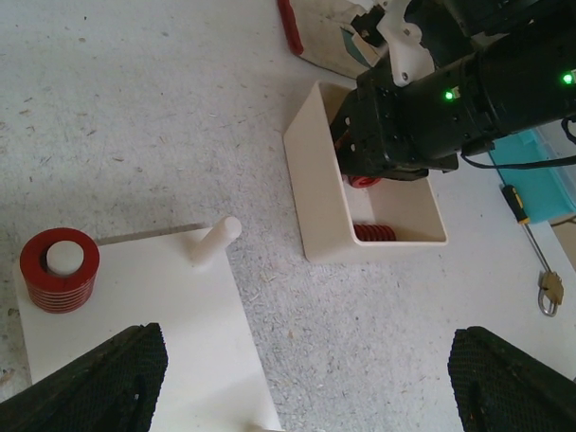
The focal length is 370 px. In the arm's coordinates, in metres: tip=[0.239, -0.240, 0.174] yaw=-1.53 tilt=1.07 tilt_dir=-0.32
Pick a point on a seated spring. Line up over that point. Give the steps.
Seated spring: pixel (59, 271)
Where the gripper would land: (168, 390)
Error right in the image ≈ -0.066 m
Error up in the image ≈ 0.040 m
Image right, in the arm's axes = (cos(yaw), sin(yaw)) = (cos(-1.53), sin(-1.53)) = (0.041, -0.999)
Image up, in the arm's axes = (-sin(yaw), cos(yaw)) = (0.999, 0.041)
Move = error right * image right + error up * image up = -0.066 * (0.041, -0.999) + 0.040 * (0.999, 0.041) = (0.037, 0.068) m
Goal = tip + move = (0.239, -0.240) + (0.037, 0.068) = (0.276, -0.172) m
Length of the move = sqrt(0.037^2 + 0.068^2) = 0.077 m
Lined up already (within 0.02 m)? 0.077 >= 0.02, so no
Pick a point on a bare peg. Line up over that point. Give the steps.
Bare peg: pixel (216, 241)
Where the gripper would land: (168, 390)
Error right in the image ≈ 0.002 m
Error up in the image ≈ 0.075 m
Image right, in the arm's axes = (cos(yaw), sin(yaw)) = (cos(-1.53), sin(-1.53)) = (0.041, -0.999)
Image up, in the arm's axes = (-sin(yaw), cos(yaw)) = (0.999, 0.041)
Move = error right * image right + error up * image up = 0.002 * (0.041, -0.999) + 0.075 * (0.999, 0.041) = (0.075, 0.001) m
Goal = tip + move = (0.239, -0.240) + (0.075, 0.001) = (0.314, -0.239) m
Length of the move = sqrt(0.075^2 + 0.001^2) = 0.075 m
Lined up already (within 0.02 m)? 0.075 >= 0.02, so no
